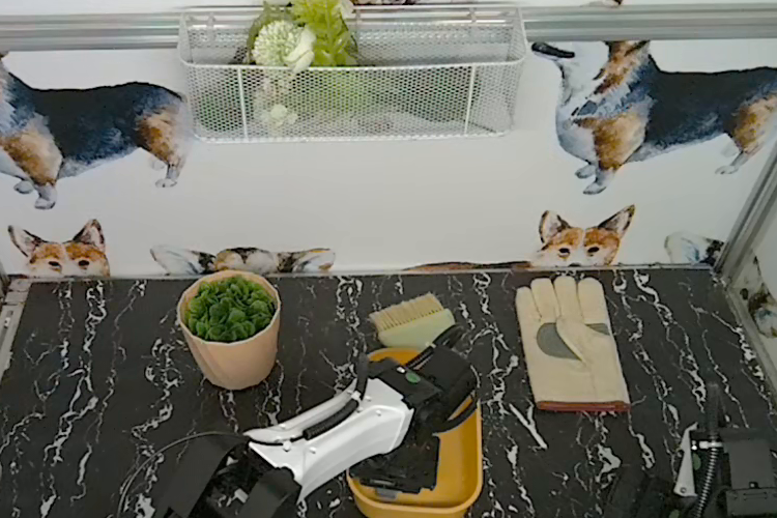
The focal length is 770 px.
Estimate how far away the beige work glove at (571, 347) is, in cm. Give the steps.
Real size ≈ 12.9 cm
Edge pixels: (529, 355), (613, 339)
Size in pixels = √((613 − 529)² + (355 − 339)²) = 86 px
Distance = focal length × real size / size in pixels = 770 × 12.9 / 86 = 115.5 cm
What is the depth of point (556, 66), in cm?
101.4
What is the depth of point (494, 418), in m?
1.072
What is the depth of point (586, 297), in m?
1.199
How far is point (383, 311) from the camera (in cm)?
119.1
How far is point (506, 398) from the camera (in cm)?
109.3
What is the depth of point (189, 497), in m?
0.601
